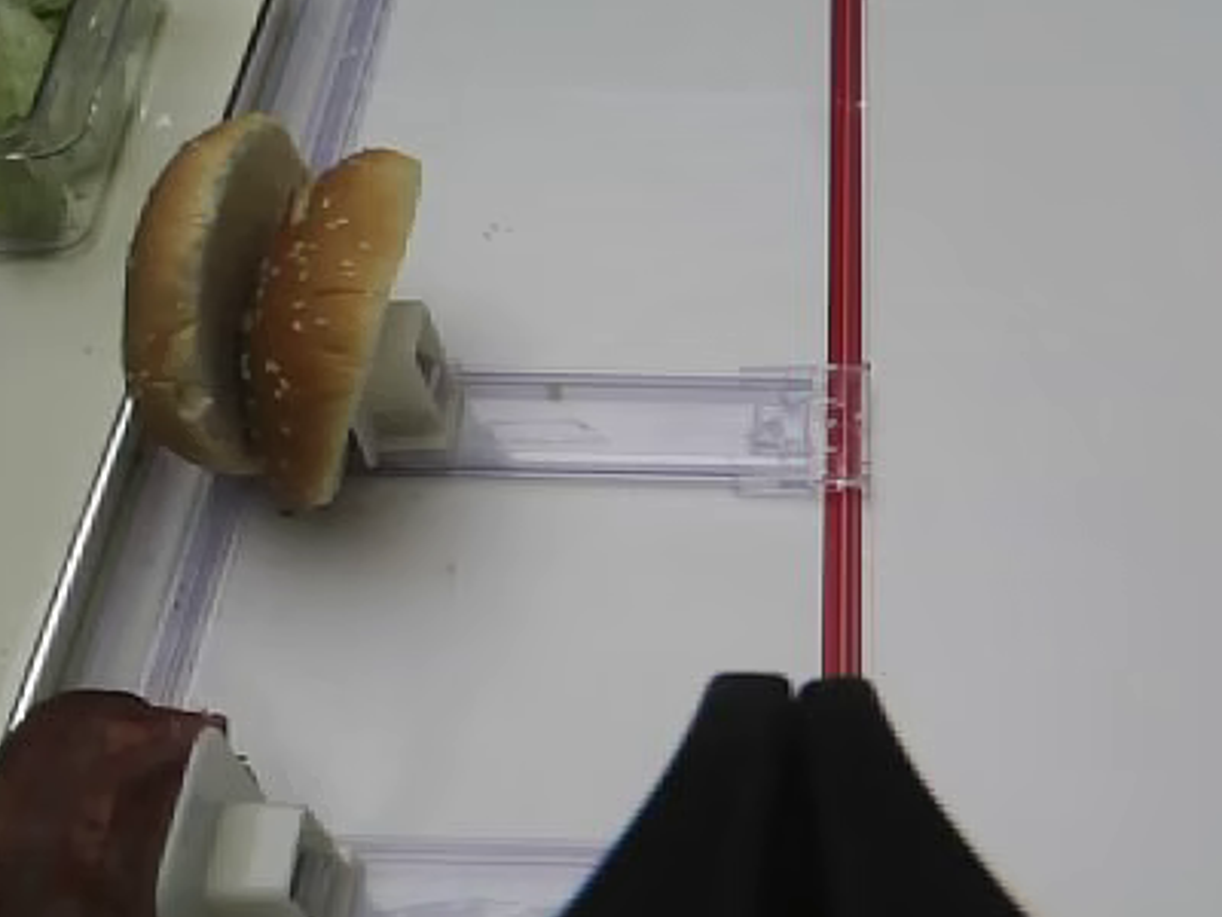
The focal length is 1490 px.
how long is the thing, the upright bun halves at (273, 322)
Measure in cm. 8.5 cm.
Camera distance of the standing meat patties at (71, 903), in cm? 27.5 cm.
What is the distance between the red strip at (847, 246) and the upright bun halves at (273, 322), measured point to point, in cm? 17.7 cm.
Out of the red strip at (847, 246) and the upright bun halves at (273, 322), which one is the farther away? The red strip.
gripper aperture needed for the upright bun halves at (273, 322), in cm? 3.1 cm.
